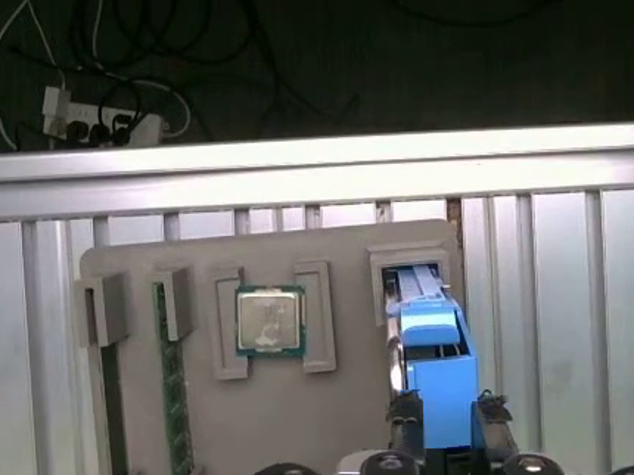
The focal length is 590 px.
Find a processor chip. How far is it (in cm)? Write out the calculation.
Location: (270, 313)
Endpoints: (236, 321), (302, 321)
Size in the image = 302 - 236 = 66 px
Actual size ~ 3.5 cm
Distance = focal length * actual size / size in the image = 590 * 3.5 / 66 = 31.3 cm
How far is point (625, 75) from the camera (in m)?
1.16
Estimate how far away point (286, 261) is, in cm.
31.6
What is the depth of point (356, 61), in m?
1.14
